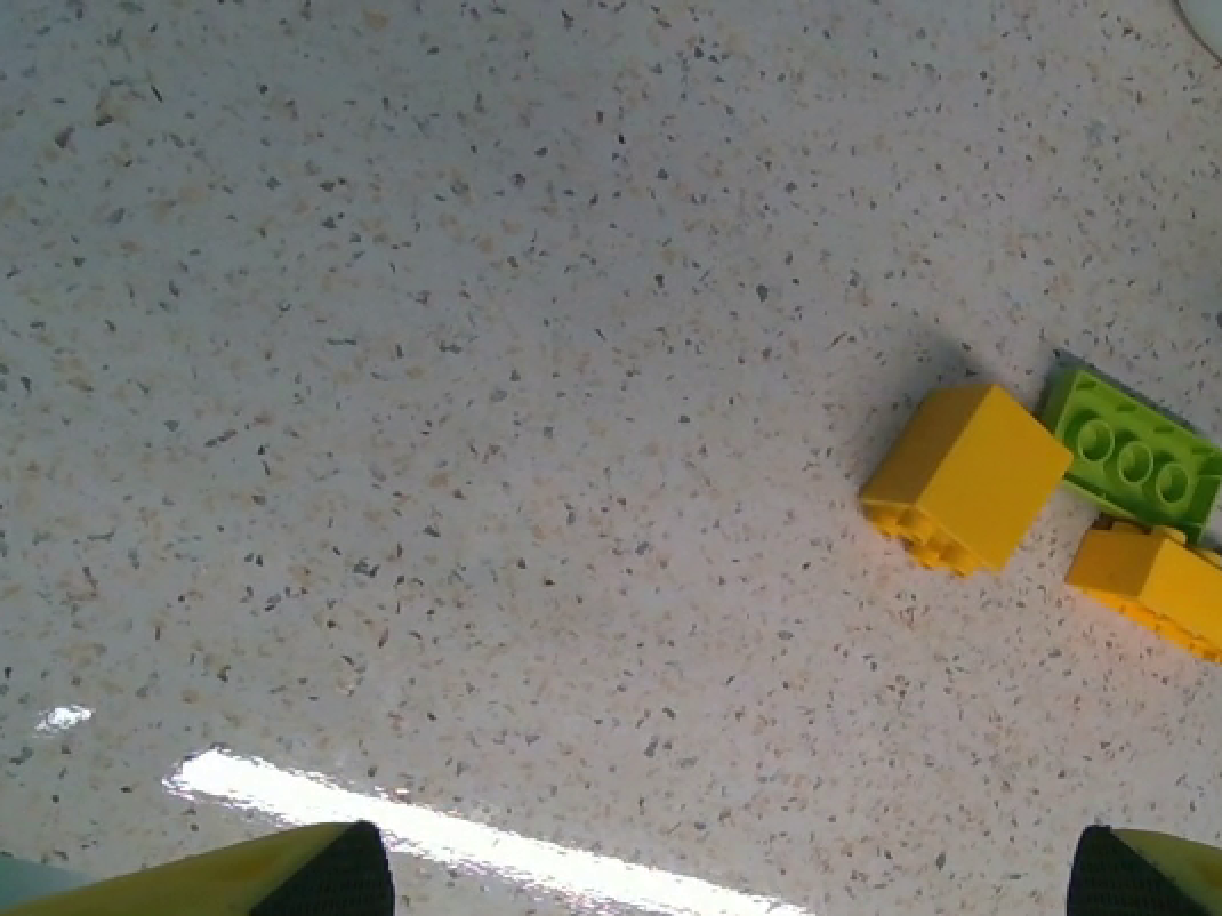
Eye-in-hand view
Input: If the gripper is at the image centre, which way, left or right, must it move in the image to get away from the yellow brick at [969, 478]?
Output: left
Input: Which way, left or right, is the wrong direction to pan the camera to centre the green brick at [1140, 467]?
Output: left
